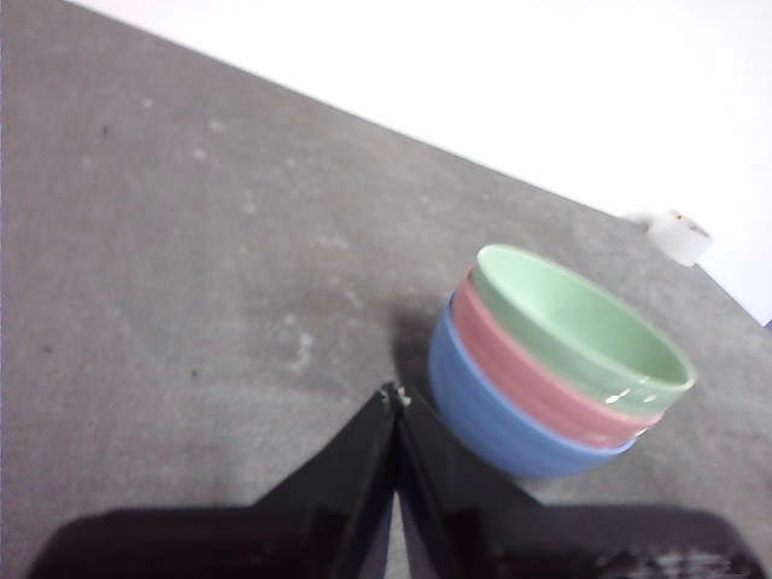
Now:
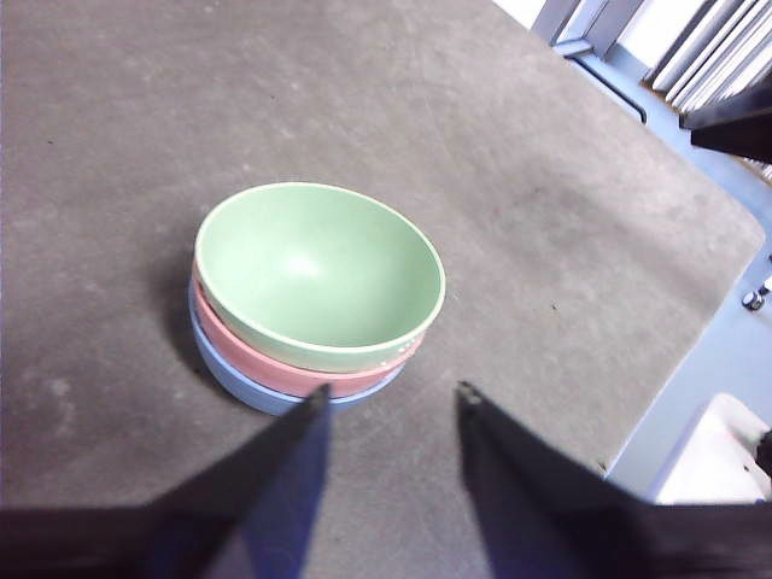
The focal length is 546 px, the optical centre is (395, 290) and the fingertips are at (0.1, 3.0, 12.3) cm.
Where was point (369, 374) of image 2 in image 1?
[606, 414]
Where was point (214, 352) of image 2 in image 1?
[459, 345]
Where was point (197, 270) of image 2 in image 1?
[472, 271]
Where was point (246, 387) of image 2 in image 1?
[472, 388]
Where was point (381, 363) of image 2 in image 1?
[621, 399]
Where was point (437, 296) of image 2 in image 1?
[687, 381]
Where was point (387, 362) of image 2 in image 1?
[629, 409]
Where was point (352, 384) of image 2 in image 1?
[585, 418]
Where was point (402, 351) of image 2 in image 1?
[647, 404]
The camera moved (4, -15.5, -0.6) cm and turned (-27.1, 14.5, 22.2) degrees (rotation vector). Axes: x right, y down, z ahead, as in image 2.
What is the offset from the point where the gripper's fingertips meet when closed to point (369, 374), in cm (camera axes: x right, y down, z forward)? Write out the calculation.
In image 1: (606, 414)
Lens distortion: small
Without the rotation = (606, 414) rotated by (27.1, -14.5, -22.2) degrees = (444, 95)
Shift in y = 95 - 374 = -279 px
Pixels from centre = 95 - 290 = -195 px
Depth = (focal length · move down - pixels from centre · move ahead) / shift = (546 · (-15.5) - (-195) · (-0.6)) / (-279) = (-8463 - 117) / (-279) = -8580 / (-279) = 30.8 cm
Right of the camera = (x - centre x) · depth / focal length = (369 - 395) · 30.8 / 546 = -1.5 cm
Down from the camera = (y - centre y) · depth / focal length = (374 - 290) · 30.8 / 546 = 4.7 cm
From the fingertips = (right, down, depth) - fingertips = (-1.5, 4.7, 30.8) - (0.1, 3.0, 12.3) = (-1.6, 1.7, 18.5) cm
Between the fingers? no
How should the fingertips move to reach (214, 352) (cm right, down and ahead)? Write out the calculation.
In image 1: (459, 345)
Lens distortion: small
Without the rotation = (459, 345) rotated by (27.1, -14.5, -22.2) degrees = (284, 79)
Shift in y = 79 - 352 = -273 px
Pixels from centre = 79 - 290 = -211 px
Depth = (focal length · move down - pixels from centre · move ahead) / shift = (546 · (-15.5) - (-211) · (-0.6)) / (-273) = (-8463 - 126.6) / (-273) = -8589.6 / (-273) = 31.5 cm
Right of the camera = (x - centre x) · depth / focal length = (214 - 395) · 31.5 / 546 = -10.4 cm
Down from the camera = (y - centre y) · depth / focal length = (352 - 290) · 31.5 / 546 = 3.6 cm
From the fingertips = (right, down, depth) - fingertips = (-10.4, 3.6, 31.5) - (0.1, 3.0, 12.3) = (-10.5, 0.6, 19.2) cm
Between the fingers? no
